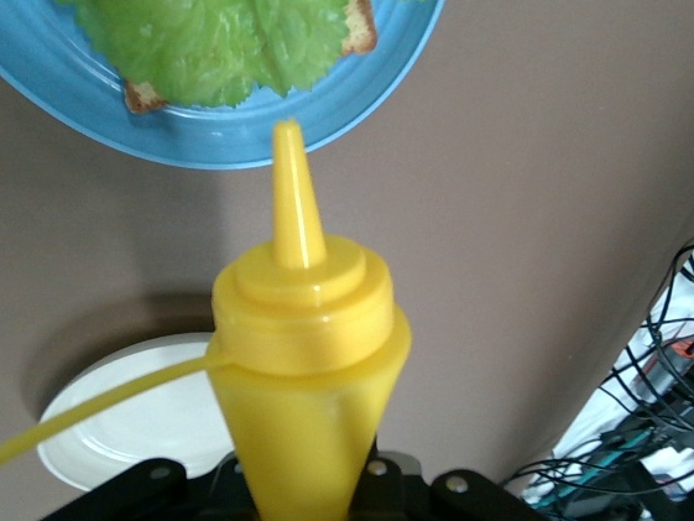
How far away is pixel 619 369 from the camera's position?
1.864ft

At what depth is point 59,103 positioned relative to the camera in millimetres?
200

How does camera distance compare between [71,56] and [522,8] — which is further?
[522,8]

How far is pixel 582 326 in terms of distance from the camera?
497 millimetres

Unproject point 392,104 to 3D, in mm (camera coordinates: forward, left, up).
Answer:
(269, -26, 88)

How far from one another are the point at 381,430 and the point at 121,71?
16.98 inches

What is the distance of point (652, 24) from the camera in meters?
0.280

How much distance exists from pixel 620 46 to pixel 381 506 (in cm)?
30.7

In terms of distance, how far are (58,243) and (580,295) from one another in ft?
1.410

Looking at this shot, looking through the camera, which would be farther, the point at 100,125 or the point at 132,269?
the point at 132,269

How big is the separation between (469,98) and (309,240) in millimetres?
216

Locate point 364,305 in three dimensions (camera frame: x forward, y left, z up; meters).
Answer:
(0.100, -0.004, -0.009)

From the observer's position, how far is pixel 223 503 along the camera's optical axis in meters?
0.107

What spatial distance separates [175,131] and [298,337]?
0.556ft

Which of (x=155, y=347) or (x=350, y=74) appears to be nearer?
(x=350, y=74)

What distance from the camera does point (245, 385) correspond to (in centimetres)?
9.7

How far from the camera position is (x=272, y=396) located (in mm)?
96

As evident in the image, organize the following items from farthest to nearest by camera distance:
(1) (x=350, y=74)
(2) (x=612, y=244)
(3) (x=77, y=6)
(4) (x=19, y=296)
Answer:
1. (2) (x=612, y=244)
2. (4) (x=19, y=296)
3. (1) (x=350, y=74)
4. (3) (x=77, y=6)

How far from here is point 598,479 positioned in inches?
26.29

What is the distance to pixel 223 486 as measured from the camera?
0.371 feet

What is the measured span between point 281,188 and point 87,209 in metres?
0.202

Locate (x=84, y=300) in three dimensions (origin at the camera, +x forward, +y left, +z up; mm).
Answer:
(295, 158, -24)

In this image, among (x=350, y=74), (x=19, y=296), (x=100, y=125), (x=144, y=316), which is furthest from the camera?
(x=144, y=316)
